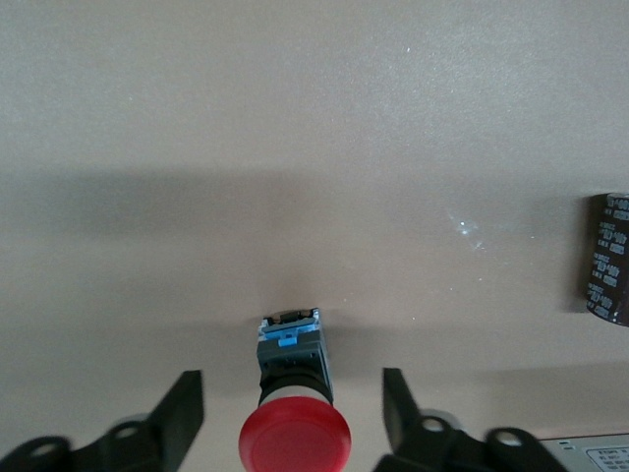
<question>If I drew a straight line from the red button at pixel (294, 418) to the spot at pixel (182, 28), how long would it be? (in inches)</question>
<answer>6.3</answer>
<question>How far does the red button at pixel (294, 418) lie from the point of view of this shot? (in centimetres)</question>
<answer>12.4</answer>
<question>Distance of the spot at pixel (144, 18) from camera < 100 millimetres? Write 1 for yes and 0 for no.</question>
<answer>0</answer>
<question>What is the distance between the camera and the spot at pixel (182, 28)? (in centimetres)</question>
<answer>15.8</answer>
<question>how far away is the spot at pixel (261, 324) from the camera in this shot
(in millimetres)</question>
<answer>189</answer>
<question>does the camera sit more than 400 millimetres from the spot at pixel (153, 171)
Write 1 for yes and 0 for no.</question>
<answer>0</answer>
